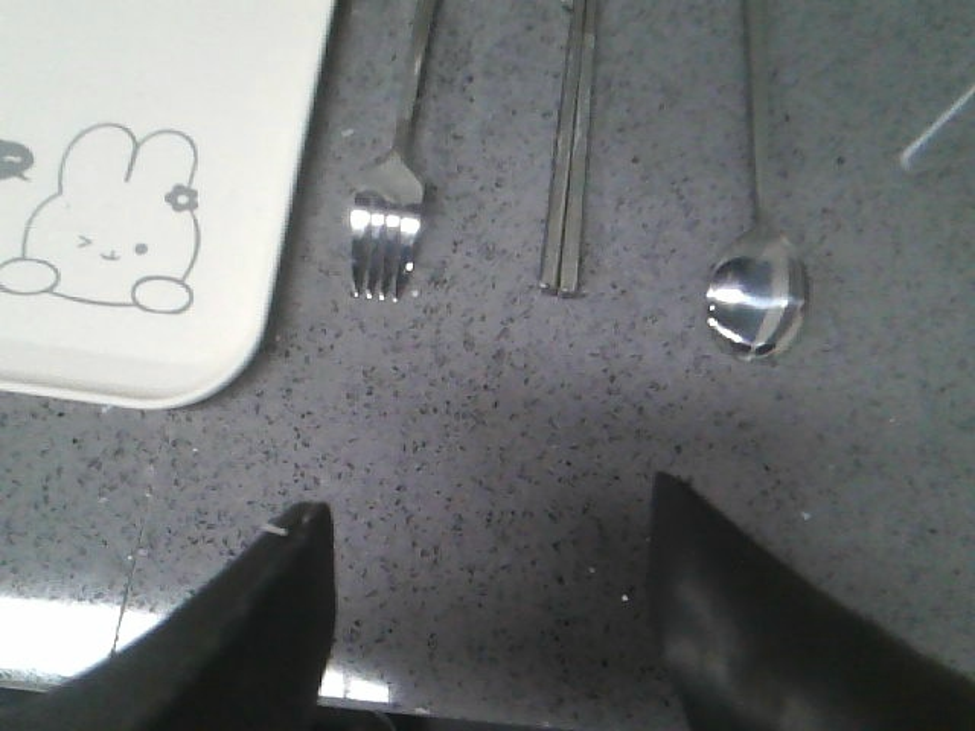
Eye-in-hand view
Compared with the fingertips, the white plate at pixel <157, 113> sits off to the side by 0.13 m left.
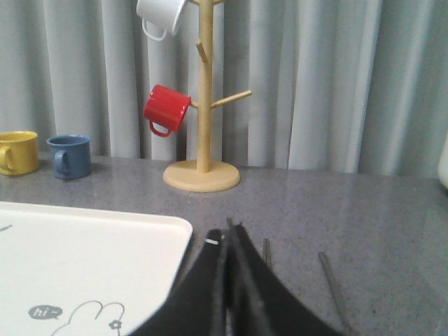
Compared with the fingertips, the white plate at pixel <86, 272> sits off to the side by 0.16 m left.
